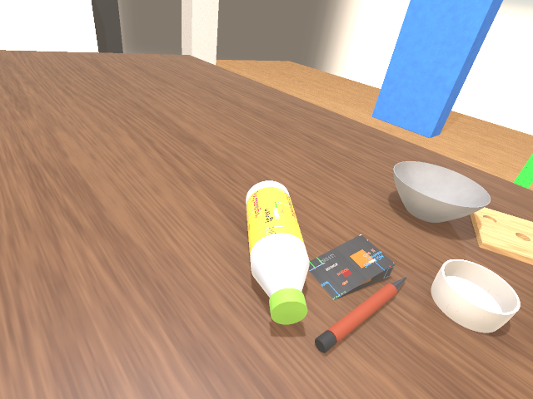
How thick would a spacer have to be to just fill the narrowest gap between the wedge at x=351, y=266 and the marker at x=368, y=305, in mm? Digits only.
10
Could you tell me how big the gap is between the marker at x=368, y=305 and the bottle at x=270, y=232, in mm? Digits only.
19
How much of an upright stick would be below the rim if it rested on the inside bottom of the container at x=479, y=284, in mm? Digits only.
23
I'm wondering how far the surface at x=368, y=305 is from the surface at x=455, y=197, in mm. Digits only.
294
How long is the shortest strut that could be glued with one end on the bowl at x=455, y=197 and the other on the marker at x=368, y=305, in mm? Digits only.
123
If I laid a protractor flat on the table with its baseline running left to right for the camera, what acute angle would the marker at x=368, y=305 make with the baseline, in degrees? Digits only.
39
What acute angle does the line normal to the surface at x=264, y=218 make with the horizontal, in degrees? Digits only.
58
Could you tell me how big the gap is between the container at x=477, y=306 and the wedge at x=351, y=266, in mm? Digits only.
43
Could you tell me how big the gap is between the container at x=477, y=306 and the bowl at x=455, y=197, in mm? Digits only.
83
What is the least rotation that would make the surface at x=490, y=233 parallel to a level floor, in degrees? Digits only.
0
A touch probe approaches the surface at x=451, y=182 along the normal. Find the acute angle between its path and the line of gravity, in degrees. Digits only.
60
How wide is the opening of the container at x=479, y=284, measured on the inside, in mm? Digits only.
66
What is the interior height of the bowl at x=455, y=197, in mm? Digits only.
52
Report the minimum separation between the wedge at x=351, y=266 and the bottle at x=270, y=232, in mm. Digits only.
17
